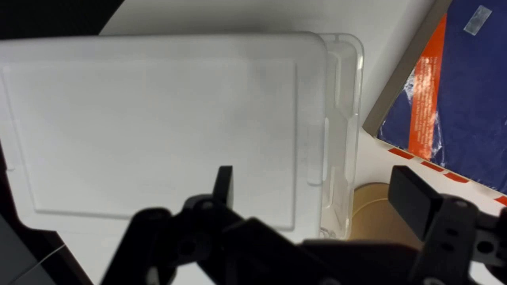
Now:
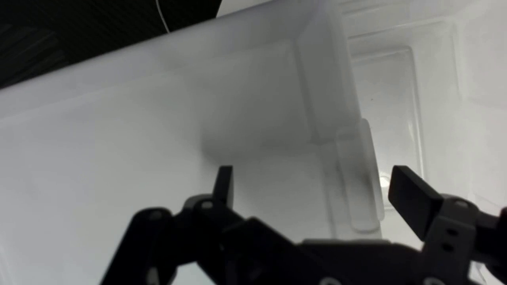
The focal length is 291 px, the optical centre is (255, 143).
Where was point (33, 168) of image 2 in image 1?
out of view
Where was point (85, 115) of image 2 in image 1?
out of view
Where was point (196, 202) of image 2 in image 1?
on the gripper
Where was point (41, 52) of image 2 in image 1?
out of view
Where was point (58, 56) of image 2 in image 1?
out of view
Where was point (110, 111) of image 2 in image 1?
out of view
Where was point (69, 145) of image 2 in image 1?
out of view
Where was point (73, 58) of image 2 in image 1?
out of view
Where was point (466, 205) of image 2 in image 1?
on the gripper
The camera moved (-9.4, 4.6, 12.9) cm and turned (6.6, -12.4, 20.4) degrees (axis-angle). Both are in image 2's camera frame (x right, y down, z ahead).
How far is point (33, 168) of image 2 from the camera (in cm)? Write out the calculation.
In image 1: out of view, so can't triangulate
Estimated depth ≈ 19.4 cm
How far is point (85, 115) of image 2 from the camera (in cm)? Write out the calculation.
In image 1: out of view, so can't triangulate
Estimated depth ≈ 17.7 cm
